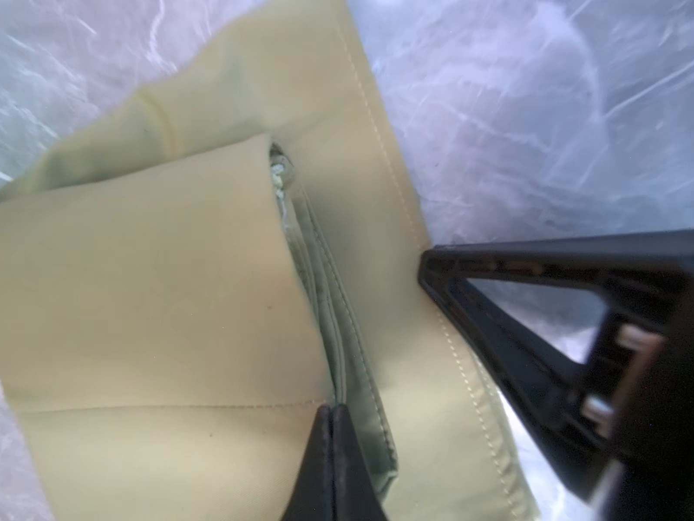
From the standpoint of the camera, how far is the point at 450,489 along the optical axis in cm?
13.8

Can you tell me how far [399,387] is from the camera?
0.443ft

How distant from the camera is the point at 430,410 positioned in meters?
0.136

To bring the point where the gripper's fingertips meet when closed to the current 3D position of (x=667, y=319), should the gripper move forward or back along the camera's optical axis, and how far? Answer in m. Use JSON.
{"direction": "back", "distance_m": 0.032}

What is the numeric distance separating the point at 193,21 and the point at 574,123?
0.576ft

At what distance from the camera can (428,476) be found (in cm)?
13.8

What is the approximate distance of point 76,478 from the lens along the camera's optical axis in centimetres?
14.6

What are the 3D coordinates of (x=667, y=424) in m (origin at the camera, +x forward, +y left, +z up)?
(0.064, -0.066, -0.032)

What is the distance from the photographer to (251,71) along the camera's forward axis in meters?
0.130

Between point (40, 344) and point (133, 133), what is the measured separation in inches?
3.94

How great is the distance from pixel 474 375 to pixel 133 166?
186mm

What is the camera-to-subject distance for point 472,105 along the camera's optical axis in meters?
0.128

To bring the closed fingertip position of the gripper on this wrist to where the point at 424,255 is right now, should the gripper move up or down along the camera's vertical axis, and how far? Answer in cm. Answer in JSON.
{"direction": "up", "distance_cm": 5.2}

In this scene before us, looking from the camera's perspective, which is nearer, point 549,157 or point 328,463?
point 328,463

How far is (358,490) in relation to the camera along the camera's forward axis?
0.063 meters

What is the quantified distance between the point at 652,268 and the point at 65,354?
0.204 metres

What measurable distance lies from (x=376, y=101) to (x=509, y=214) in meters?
0.074

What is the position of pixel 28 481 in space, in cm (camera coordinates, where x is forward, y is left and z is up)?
(16.3, 18.5, -12.0)

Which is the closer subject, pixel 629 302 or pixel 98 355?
pixel 629 302

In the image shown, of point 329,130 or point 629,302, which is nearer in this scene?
point 629,302

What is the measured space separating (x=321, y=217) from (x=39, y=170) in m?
0.144

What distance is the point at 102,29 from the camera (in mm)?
136

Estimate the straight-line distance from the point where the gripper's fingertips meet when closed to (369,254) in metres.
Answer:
0.066

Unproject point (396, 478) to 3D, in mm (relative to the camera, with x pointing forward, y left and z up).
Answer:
(138, -22, -94)

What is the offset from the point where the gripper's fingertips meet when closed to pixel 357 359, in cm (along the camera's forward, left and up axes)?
(3.8, -0.9, 0.8)
